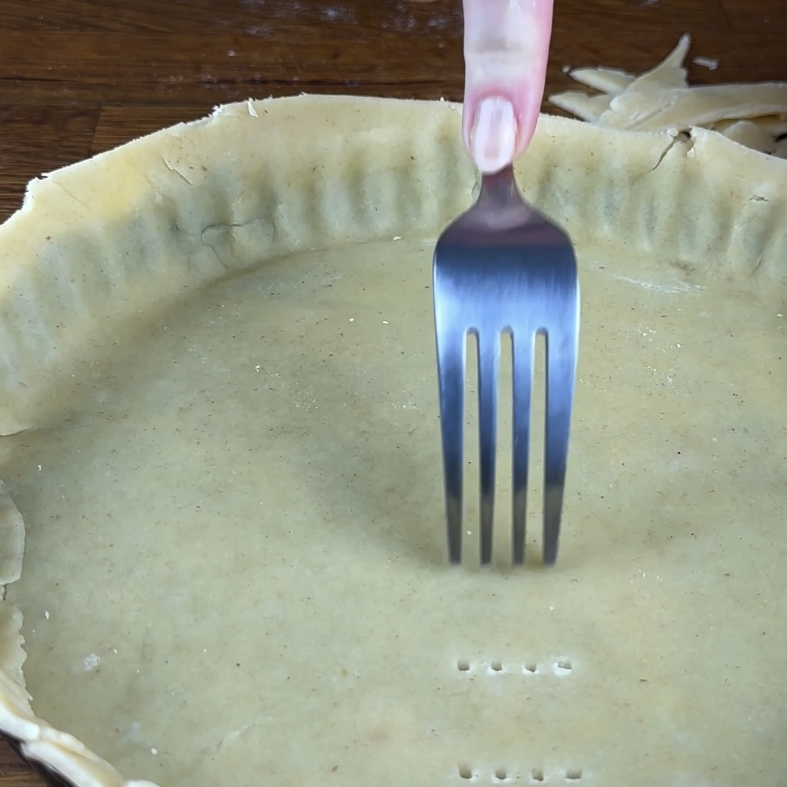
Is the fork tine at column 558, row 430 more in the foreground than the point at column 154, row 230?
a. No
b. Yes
b
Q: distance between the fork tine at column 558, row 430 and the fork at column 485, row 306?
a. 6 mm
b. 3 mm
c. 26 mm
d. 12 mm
c
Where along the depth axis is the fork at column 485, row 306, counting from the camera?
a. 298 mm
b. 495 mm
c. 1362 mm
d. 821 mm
a
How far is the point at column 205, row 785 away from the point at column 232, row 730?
12 mm
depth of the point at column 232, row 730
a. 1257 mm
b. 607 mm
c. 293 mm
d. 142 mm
c
